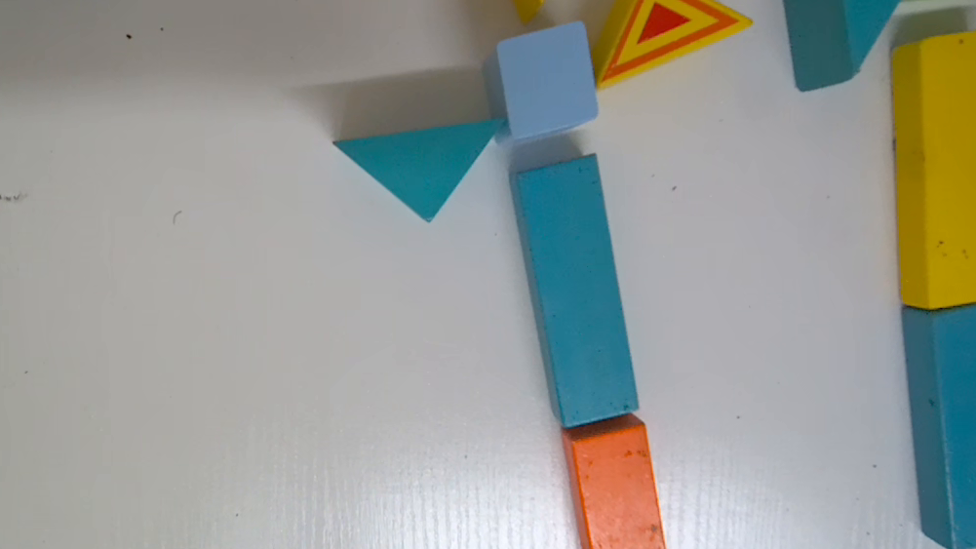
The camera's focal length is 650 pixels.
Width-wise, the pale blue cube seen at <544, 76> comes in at 3.4 cm.
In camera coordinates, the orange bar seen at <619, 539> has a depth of 24.8 cm.
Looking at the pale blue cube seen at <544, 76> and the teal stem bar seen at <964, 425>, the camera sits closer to the pale blue cube.
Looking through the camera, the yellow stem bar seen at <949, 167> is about 23.4 cm away.
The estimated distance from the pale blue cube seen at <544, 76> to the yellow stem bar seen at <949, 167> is 15.4 cm.
